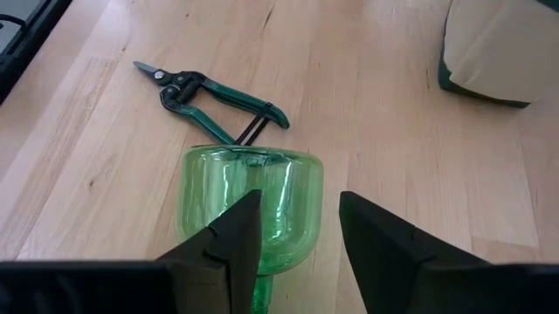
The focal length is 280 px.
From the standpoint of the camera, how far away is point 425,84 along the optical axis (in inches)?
10.17

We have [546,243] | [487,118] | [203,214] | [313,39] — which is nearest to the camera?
[203,214]

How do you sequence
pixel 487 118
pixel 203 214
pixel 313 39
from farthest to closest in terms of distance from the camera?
pixel 313 39 > pixel 487 118 > pixel 203 214

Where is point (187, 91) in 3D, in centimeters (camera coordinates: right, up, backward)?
(-8.1, 5.9, -25.2)

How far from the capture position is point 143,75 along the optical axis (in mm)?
269

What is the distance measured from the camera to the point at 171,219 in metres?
0.21

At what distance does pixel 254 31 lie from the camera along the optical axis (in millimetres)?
288

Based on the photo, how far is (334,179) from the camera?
224 millimetres

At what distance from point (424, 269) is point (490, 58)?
225 mm

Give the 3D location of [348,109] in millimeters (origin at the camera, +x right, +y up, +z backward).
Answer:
(61, 42, -249)

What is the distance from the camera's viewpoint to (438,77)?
0.26 metres

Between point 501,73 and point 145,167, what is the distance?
0.29 metres

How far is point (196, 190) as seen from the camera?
5.37 inches

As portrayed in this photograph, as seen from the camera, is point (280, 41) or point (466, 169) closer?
point (466, 169)

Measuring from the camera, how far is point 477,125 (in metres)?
0.24

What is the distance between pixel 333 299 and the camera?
191mm

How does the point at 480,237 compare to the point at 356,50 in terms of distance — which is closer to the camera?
the point at 480,237

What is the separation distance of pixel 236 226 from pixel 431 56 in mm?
277

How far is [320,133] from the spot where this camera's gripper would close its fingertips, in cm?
13.9

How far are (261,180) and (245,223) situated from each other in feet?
0.17

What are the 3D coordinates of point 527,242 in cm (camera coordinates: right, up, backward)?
(17.9, -6.1, -20.2)

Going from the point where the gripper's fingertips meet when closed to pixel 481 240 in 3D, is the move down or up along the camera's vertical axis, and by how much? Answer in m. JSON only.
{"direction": "down", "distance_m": 0.041}

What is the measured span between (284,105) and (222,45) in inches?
3.71

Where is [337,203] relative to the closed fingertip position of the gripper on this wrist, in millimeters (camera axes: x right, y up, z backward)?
(34, -17, -107)

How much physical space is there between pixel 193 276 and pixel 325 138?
0.671 ft

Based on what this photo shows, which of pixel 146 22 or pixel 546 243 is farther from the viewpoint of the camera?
pixel 146 22

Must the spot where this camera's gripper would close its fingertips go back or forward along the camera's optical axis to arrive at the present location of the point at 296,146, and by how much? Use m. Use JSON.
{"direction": "forward", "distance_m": 0.127}
